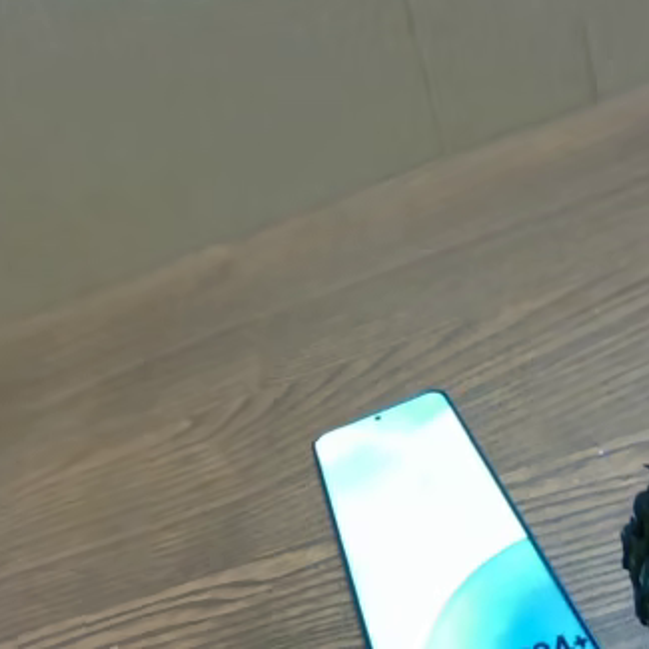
- How should I move — left/right, up/down — so the gripper aims at the phone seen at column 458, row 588, in centimeters? Number only. Count right and up as positive.
= (6.9, -13.8)
- How far does the arm still need to advance before the fingertips are even with the phone, in centimeters? Number only.
= 10.1
